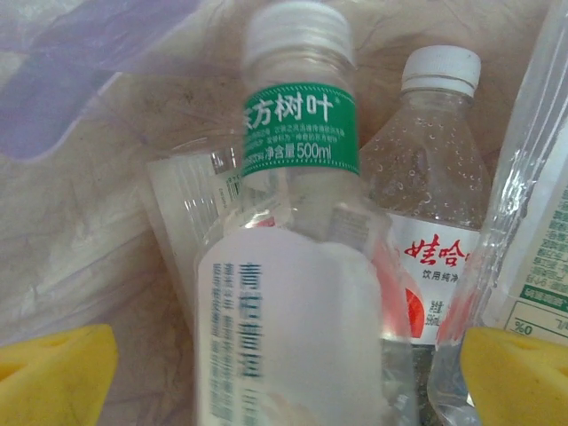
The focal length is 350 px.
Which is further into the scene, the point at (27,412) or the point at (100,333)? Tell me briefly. The point at (100,333) sits farther back.
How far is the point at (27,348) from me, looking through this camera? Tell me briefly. The camera is 7.5 centimeters from the point at (27,348).
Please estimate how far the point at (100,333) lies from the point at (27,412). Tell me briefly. About 2.4 centimeters apart.
